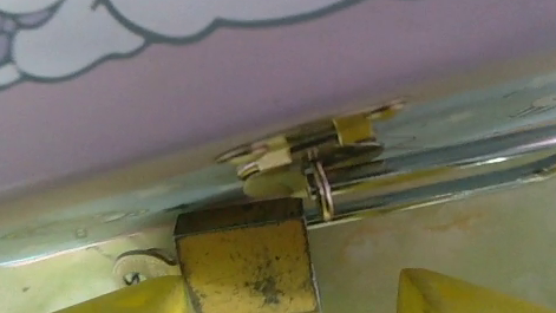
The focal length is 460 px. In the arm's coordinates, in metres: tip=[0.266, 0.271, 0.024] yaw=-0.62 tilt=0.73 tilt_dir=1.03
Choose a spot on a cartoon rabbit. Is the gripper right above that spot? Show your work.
Cartoon rabbit: at (43, 28)
Going straight down, the gripper lands at: (292, 295)
Offset right in the picture ≈ -0.021 m
Offset up in the picture ≈ 0.031 m
Picture right, in the arm's axes = (cos(yaw), sin(yaw)) = (cos(-0.62), sin(-0.62)) = (0.814, -0.581)
Picture up, in the arm's axes = (-sin(yaw), cos(yaw)) = (0.581, 0.814)
Move = offset right · picture right + offset up · picture up = -0.021 · (0.814, -0.581) + 0.031 · (0.581, 0.814) = (0.001, 0.037) m
New position = tip + move = (0.266, 0.271) + (0.001, 0.037) = (0.267, 0.308) m
Length of the move = √(0.001² + 0.037²) = 0.037 m
Lined up (within 0.02 m)? 0.037 ≥ 0.02, so no
